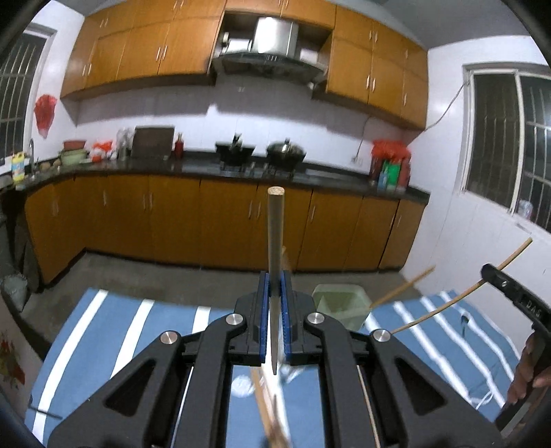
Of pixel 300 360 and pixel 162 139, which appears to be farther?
pixel 162 139

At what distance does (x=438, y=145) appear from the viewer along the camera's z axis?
4.750 feet

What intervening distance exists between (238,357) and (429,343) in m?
0.57

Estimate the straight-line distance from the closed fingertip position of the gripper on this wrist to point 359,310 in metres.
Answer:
0.23

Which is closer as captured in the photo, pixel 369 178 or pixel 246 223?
pixel 246 223

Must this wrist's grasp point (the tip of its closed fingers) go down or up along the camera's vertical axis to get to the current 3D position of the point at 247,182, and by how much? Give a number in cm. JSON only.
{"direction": "up", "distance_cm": 30.6}

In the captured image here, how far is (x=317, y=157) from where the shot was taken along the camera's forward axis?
1937 millimetres

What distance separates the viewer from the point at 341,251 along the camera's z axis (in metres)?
1.68

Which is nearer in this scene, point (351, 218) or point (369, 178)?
point (351, 218)

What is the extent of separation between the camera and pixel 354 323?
0.30 meters

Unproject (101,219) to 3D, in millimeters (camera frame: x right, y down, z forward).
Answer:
(-1383, -31, 1280)

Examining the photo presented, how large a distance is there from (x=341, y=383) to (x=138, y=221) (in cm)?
165.6

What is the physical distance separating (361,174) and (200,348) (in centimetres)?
225.8

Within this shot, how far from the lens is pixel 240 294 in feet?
4.61

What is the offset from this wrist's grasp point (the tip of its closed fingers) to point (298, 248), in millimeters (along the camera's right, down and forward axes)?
(184, 156, 1481)

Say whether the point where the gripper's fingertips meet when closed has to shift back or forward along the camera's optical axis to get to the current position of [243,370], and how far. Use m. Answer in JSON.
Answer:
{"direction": "forward", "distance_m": 0.174}

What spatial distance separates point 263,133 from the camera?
1.79m

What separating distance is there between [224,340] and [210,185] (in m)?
1.37

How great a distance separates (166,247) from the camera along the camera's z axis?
145.7 centimetres

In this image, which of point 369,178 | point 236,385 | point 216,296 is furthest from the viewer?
point 369,178

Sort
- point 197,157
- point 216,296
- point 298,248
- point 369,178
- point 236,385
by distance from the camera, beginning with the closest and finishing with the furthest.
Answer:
point 236,385, point 216,296, point 298,248, point 197,157, point 369,178

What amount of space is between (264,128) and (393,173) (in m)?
1.32

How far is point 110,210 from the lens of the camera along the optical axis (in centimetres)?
127.0

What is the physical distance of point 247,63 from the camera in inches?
49.18

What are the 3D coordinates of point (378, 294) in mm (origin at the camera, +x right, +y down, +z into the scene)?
(865, 587, 1542)

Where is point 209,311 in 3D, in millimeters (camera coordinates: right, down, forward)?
(-141, 191, 422)

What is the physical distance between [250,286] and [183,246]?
1.906 feet
